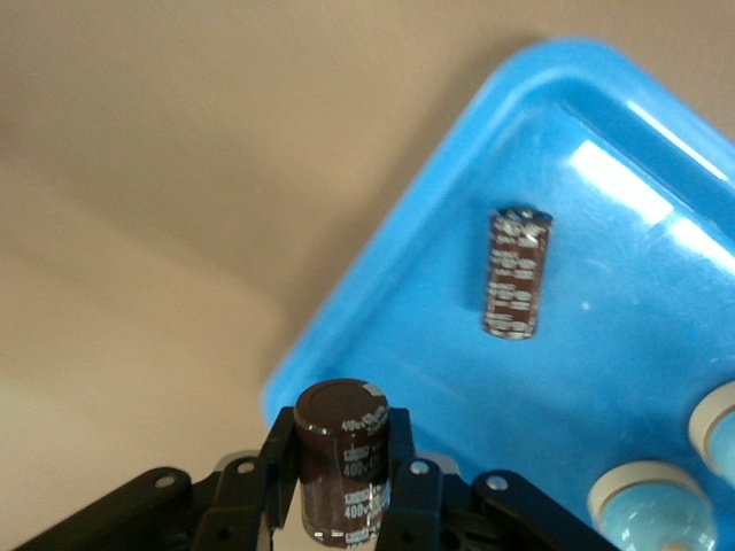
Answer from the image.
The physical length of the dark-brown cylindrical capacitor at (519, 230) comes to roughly 65 millimeters.
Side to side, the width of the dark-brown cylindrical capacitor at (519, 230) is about 24 millimeters.
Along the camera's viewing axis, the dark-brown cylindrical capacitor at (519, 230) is 199 millimeters out.
